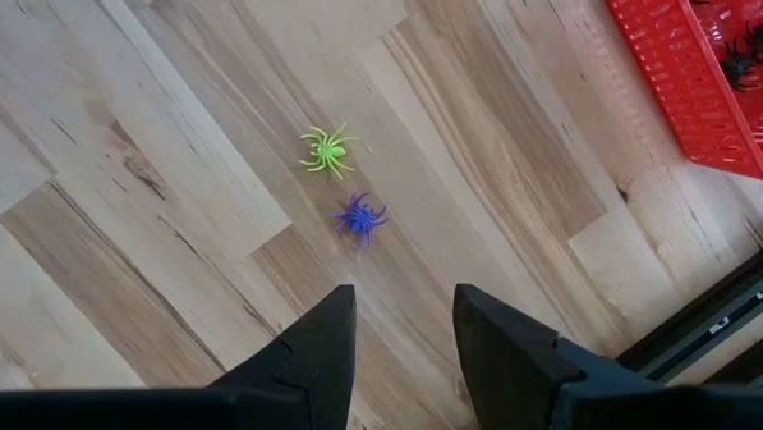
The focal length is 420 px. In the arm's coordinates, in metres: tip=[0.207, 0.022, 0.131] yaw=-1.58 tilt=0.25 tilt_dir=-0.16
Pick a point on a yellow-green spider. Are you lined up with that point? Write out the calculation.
Yellow-green spider: at (327, 151)
Going straight down, the gripper lands at: (379, 235)
Gap right in the picture ~ -0.030 m
Gap up in the picture ~ 0.050 m
Picture right, in the arm's axes = (cos(yaw), sin(yaw)) = (cos(-1.58), sin(-1.58)) = (-0.009, -1.000)
Picture up, in the arm's axes = (-sin(yaw), cos(yaw)) = (1.000, -0.009)
Move = gap right * picture right + gap up * picture up = -0.030 * (-0.009, -1.000) + 0.050 * (1.000, -0.009) = (0.050, 0.030) m
New position = tip + move = (0.207, 0.022) + (0.050, 0.030) = (0.257, 0.052) m
Distance to move = sqrt(0.050**2 + 0.030**2) = 0.058 m
Lined up (within 0.02 m)? 0.058 >= 0.02, so no
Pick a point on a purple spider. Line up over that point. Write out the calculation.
Purple spider: at (361, 216)
Going straight down, the gripper lands at: (379, 235)
Gap right in the picture ~ -0.011 m
Gap up in the picture ~ 0.011 m
Picture right, in the arm's axes = (cos(yaw), sin(yaw)) = (cos(-1.58), sin(-1.58)) = (-0.009, -1.000)
Picture up, in the arm's axes = (-sin(yaw), cos(yaw)) = (1.000, -0.009)
Move = gap right * picture right + gap up * picture up = -0.011 * (-0.009, -1.000) + 0.011 * (1.000, -0.009) = (0.011, 0.011) m
New position = tip + move = (0.207, 0.022) + (0.011, 0.011) = (0.218, 0.033) m
Distance to move = sqrt(0.011**2 + 0.011**2) = 0.016 m
Already lined up (within 0.02 m)? 0.016 < 0.02, so yes
